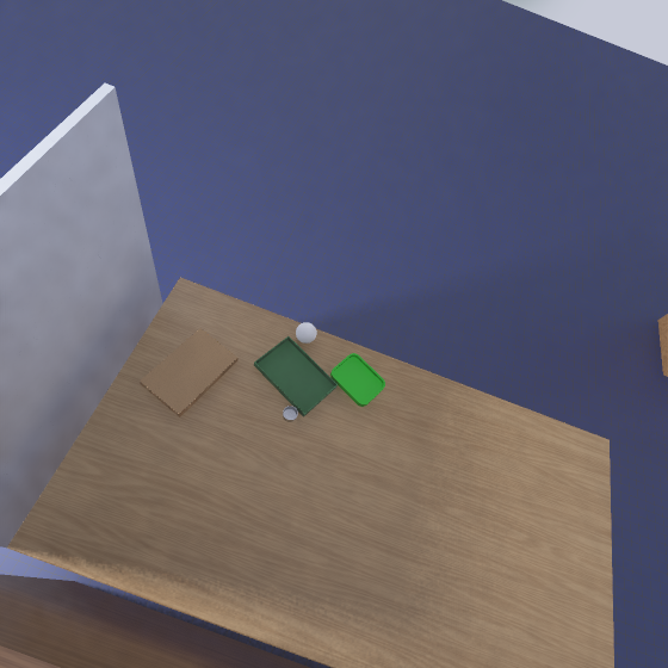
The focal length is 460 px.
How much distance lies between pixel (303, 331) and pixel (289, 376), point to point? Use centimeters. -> Approximately 13 cm
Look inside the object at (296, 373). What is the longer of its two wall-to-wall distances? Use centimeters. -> Approximately 18 cm
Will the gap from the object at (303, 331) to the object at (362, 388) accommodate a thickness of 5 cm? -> Yes
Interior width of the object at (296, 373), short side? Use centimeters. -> Approximately 12 cm
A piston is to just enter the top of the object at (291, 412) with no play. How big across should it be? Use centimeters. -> Approximately 3 cm
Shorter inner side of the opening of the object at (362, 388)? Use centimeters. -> Approximately 9 cm
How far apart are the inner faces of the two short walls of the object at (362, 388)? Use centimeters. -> Approximately 12 cm
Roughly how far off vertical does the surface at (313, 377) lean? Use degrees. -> Approximately 89 degrees
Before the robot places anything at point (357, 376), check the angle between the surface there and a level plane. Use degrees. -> Approximately 0 degrees
